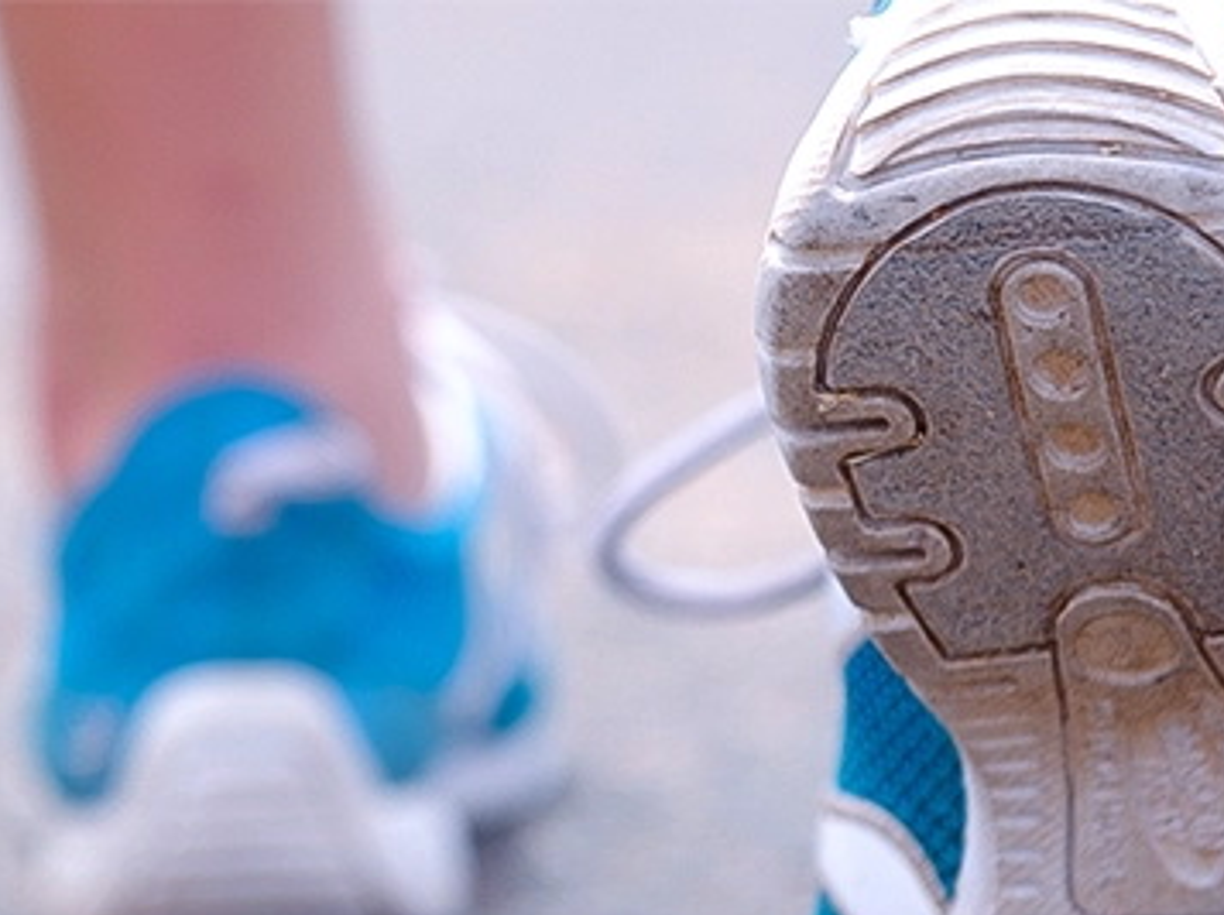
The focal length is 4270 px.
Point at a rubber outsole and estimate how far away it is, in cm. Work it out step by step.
Position in the image: (276, 824)
Edge pixels: (36, 851), (557, 789)
Size in pixels = √((557 − 36)² + (851 − 789)²) = 525 px
True size ≈ 8.9 cm
Depth = focal length × true size / size in pixels = 4270 × 8.9 / 525 = 72.4 cm
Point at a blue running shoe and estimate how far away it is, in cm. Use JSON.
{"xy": [293, 673], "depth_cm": 73.3}
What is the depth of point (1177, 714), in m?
0.526
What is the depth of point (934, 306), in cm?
50.0
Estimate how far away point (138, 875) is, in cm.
72.4
